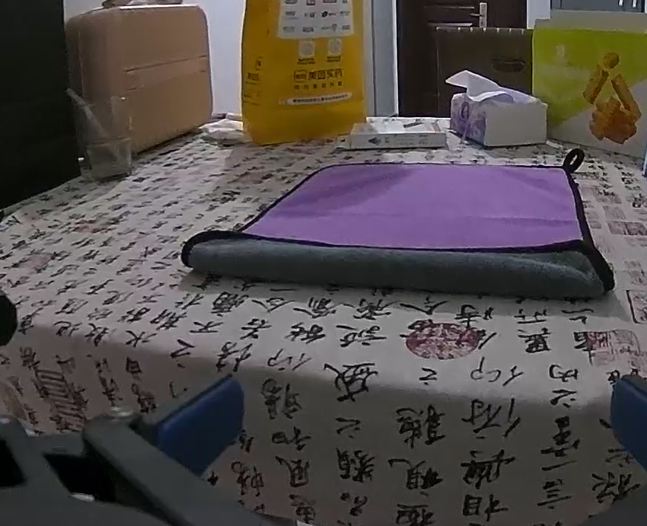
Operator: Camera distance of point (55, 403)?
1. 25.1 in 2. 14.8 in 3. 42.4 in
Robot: 2
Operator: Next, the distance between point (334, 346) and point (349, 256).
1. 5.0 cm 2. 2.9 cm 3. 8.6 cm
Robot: 3
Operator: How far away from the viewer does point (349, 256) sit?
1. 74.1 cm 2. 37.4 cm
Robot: 2
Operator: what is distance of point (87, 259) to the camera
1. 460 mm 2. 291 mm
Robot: 1
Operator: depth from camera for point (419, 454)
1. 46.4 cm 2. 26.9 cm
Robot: 2
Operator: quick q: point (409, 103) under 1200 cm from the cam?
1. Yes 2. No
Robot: 1
